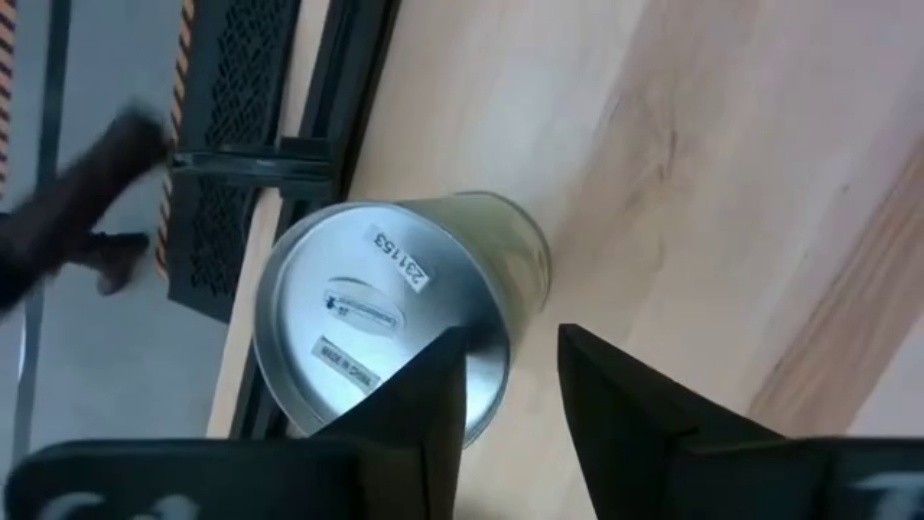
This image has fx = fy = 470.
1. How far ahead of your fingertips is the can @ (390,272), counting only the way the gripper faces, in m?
0.015 meters
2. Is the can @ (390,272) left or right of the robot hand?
Left
